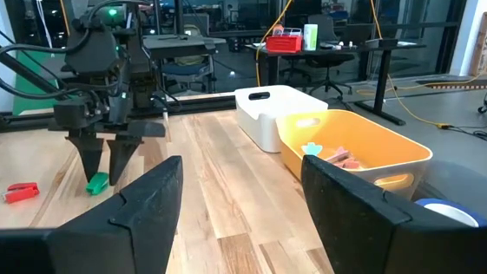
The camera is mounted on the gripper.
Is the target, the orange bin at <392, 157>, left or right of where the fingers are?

right

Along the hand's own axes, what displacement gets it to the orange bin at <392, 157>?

right 238 mm, down 141 mm, forward 263 mm

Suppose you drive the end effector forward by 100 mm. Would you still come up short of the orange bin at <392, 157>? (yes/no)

yes

